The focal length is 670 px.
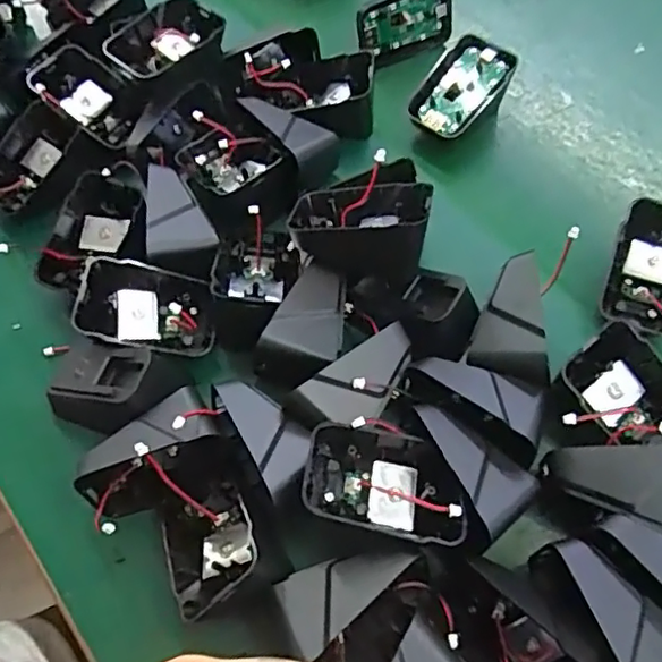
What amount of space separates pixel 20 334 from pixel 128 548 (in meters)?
0.142

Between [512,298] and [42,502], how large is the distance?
247mm

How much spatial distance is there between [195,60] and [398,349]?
0.760ft

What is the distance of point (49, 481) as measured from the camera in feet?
1.080

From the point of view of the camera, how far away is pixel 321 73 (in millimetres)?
433

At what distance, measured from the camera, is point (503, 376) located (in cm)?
31.2

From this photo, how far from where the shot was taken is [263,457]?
28.9 centimetres

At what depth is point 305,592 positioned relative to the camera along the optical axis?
27.8 centimetres

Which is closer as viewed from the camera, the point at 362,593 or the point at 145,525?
the point at 362,593

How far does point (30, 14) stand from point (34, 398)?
311 millimetres

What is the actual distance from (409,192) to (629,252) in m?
0.128

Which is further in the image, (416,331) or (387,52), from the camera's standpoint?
(387,52)

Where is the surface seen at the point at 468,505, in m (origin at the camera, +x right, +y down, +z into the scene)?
(0.057, 0.072, 0.275)

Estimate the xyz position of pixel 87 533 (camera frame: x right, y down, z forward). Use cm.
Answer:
(-11.6, 9.6, 31.9)

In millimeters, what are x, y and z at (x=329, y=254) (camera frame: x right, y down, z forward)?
(-1, -38, 331)

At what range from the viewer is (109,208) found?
14.89 inches

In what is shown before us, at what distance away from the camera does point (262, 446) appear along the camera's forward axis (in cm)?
29.2

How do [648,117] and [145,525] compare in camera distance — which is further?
[648,117]

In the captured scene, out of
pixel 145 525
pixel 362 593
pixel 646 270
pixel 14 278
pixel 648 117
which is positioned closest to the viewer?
pixel 362 593

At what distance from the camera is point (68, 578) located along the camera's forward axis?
0.312m

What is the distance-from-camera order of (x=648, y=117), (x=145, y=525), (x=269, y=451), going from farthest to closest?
(x=648, y=117)
(x=145, y=525)
(x=269, y=451)

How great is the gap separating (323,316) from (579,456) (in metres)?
0.135

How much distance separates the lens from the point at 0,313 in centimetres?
39.4
